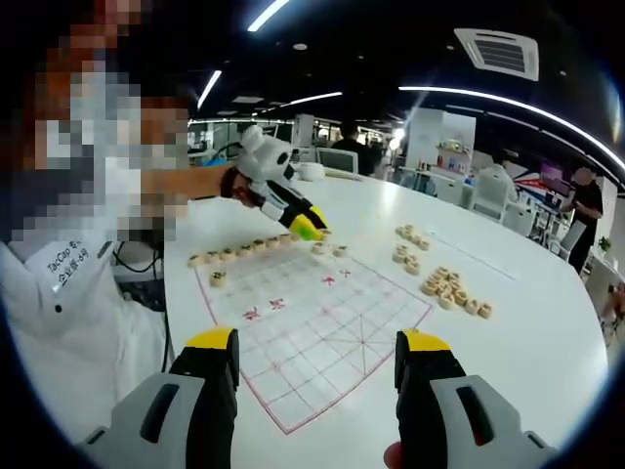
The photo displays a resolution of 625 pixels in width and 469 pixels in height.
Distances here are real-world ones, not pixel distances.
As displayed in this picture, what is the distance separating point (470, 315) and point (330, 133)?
18.499 ft

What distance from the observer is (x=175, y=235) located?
0.38 meters

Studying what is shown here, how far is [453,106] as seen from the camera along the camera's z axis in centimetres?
348.4

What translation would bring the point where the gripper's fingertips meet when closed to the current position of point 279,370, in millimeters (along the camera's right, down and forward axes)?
(-47, 74, 37)

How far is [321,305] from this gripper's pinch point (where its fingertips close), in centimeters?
13.2

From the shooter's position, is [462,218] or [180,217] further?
[462,218]

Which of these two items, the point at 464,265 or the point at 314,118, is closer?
the point at 464,265

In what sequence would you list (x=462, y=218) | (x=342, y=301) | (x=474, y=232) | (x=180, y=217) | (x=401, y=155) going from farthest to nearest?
(x=401, y=155), (x=462, y=218), (x=474, y=232), (x=180, y=217), (x=342, y=301)

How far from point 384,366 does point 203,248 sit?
35.4cm

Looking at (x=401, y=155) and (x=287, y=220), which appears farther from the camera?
(x=401, y=155)

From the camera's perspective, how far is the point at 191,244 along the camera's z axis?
357 millimetres

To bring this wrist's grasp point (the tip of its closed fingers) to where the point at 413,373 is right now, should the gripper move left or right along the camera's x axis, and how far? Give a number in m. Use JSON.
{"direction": "right", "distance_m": 0.028}

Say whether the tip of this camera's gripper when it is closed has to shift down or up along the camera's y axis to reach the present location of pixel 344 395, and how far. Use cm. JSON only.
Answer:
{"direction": "down", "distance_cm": 8.9}

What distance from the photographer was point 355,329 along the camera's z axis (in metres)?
0.22

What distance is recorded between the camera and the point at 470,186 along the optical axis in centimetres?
250.3

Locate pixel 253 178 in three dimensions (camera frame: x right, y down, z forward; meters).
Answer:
(-0.098, -0.088, 0.298)

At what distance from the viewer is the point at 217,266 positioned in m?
0.31

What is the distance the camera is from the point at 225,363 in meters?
0.07

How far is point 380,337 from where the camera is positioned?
208mm

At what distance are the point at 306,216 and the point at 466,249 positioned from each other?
42.3cm

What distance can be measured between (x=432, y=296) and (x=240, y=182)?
0.35m

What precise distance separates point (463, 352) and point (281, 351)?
21.7 centimetres

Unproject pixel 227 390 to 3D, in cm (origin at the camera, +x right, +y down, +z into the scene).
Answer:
(-3.7, 6.4, 6.1)

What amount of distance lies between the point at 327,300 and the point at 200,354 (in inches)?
8.12

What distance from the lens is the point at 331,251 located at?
1.255ft

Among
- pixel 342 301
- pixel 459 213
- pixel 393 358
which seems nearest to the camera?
pixel 393 358

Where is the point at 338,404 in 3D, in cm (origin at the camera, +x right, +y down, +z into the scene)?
(1.9, 14.8, 13.5)
